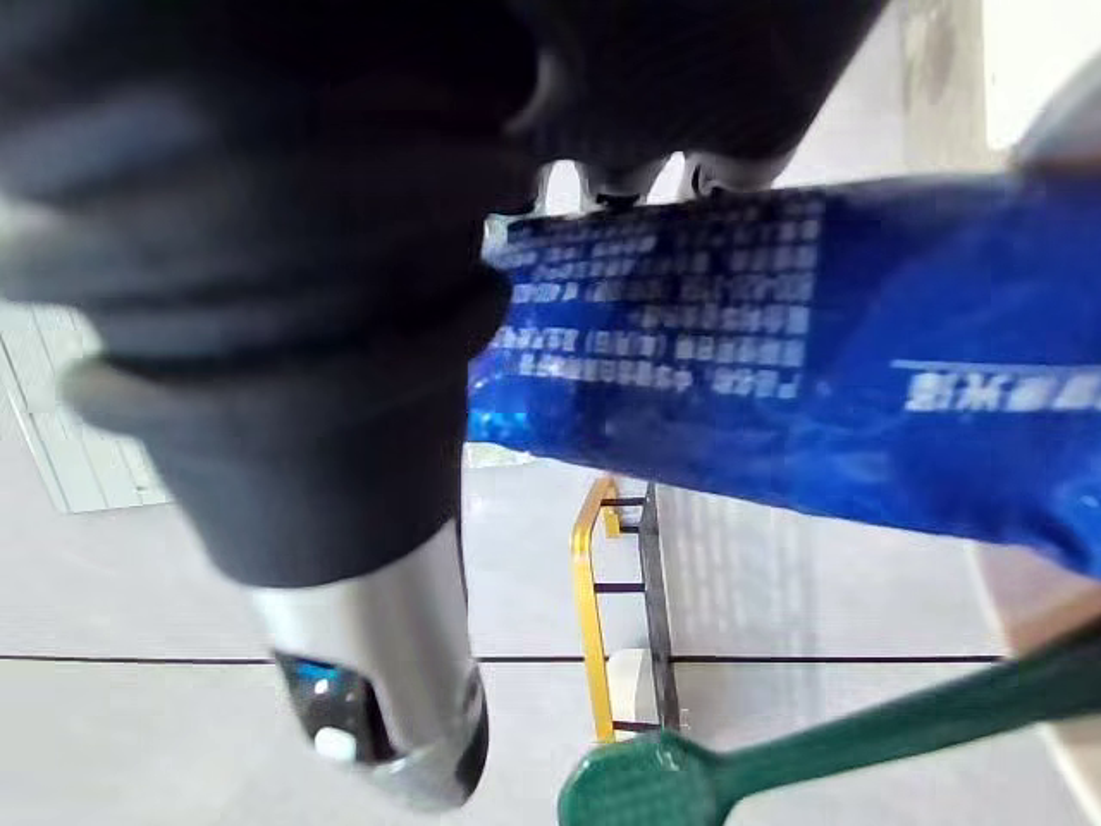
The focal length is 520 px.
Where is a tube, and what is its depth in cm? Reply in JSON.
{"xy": [773, 345], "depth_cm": 8.1}
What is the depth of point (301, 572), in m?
0.066
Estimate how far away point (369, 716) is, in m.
0.076
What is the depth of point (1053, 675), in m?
0.073
